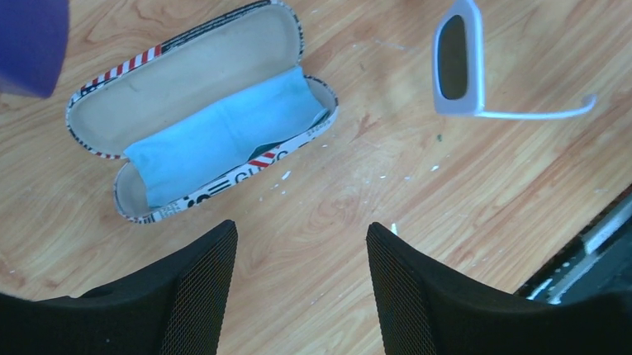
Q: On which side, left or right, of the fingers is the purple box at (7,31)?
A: left
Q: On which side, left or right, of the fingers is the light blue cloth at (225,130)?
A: left
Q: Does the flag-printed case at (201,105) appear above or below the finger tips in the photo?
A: above
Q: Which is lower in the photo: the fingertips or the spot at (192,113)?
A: the fingertips
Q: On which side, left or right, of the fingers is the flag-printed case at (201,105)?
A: left
